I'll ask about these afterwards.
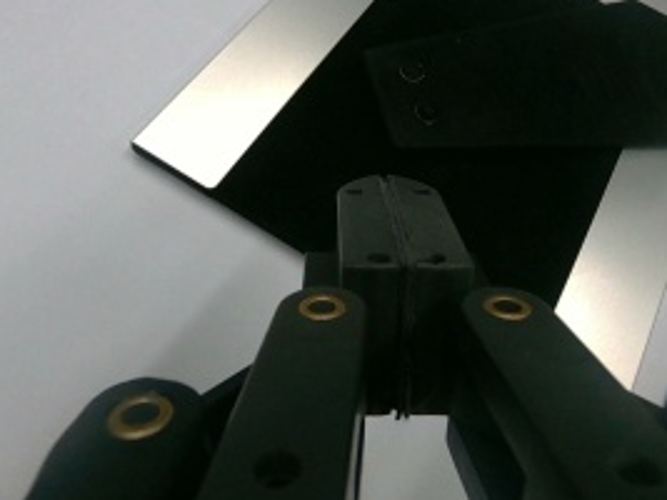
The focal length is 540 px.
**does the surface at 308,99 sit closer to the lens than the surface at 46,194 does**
No

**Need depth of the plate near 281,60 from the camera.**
18 cm

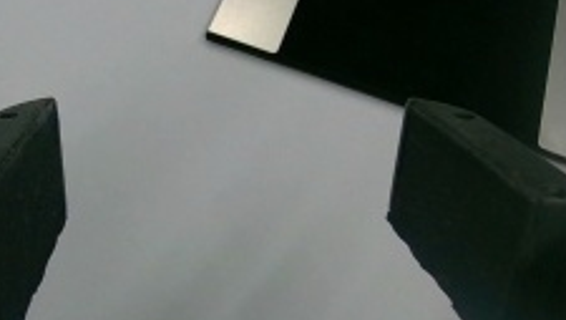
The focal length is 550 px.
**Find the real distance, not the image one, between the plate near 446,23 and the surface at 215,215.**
13 cm

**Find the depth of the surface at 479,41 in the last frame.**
24 cm

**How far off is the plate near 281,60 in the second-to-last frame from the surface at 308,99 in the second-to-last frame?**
2 cm

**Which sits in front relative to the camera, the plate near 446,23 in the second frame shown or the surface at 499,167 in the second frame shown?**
The surface at 499,167 in the second frame shown

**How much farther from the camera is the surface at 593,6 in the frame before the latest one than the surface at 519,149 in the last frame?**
12 cm

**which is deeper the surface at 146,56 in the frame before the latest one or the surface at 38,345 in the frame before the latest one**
The surface at 146,56 in the frame before the latest one

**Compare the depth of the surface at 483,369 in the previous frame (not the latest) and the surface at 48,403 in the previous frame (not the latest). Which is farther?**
The surface at 48,403 in the previous frame (not the latest)

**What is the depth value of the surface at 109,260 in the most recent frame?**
17 cm

